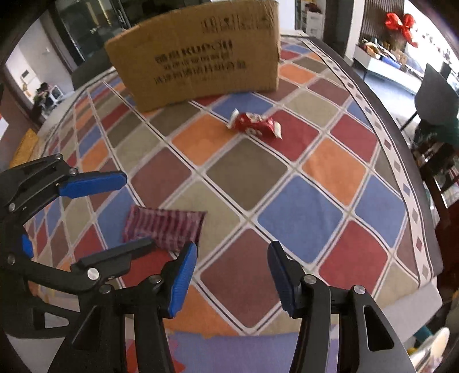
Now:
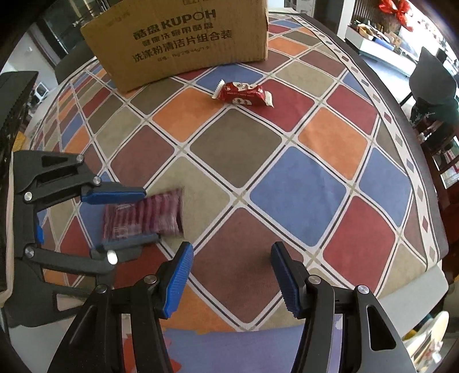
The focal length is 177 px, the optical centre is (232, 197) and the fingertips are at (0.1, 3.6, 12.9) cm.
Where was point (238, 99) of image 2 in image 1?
[251, 129]
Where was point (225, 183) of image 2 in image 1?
[236, 206]
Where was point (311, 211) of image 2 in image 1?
[310, 233]
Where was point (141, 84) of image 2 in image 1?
[160, 105]
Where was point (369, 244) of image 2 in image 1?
[362, 263]
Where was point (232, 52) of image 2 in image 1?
[246, 81]
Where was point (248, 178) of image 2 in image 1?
[256, 202]
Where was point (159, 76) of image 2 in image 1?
[177, 98]
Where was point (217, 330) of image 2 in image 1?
[222, 334]
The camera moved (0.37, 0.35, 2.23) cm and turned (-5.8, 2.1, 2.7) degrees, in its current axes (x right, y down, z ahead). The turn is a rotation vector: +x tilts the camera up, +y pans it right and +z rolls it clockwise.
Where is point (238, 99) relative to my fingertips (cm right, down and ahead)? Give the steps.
Same point in image 1: (251, 129)
Lens distortion: too large to triangulate
Depth: about 16.4 cm
Right of the camera: about 0.7 cm
Down from the camera: about -10.2 cm
From the fingertips = (right, down, depth) - fingertips = (0.7, -10.2, 16.4) - (0.1, 3.6, 12.9) = (0.6, -13.8, 3.5) cm
If I closed now, would that point be between the fingertips? no
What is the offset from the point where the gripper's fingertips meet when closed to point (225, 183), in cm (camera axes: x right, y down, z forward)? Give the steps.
Same point in image 1: (236, 206)
Lens distortion: small
Corrected for the turn = (236, 206) rotated by (5.8, -2.1, -2.7) degrees = (230, 188)
Disparity in x = 230 - 225 = 5 px, too small to triangulate
Depth: about 15.0 cm
Right of the camera = (x - centre x) * depth / focal length = (225 - 232) * 15.0 / 177 = -0.6 cm
Down from the camera = (y - centre y) * depth / focal length = (183 - 197) * 15.0 / 177 = -1.2 cm
From the fingertips = (right, down, depth) - fingertips = (-0.6, -1.2, 15.0) - (0.1, 3.6, 12.9) = (-0.7, -4.8, 2.1) cm
If I closed now, would that point be between the fingertips? no
